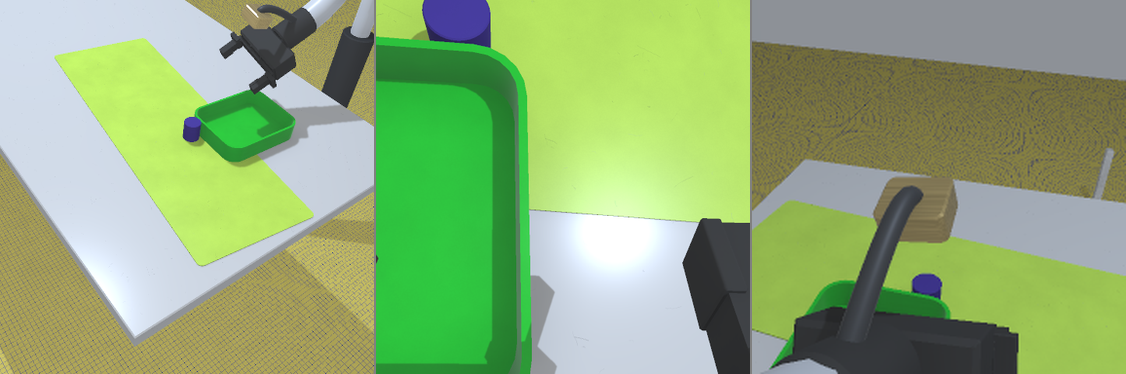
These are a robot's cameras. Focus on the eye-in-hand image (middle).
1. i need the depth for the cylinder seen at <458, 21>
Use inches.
7
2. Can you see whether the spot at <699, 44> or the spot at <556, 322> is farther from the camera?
spot at <699, 44>
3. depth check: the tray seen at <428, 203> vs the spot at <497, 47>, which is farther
spot at <497, 47>
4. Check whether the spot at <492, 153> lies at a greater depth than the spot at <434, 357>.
Yes
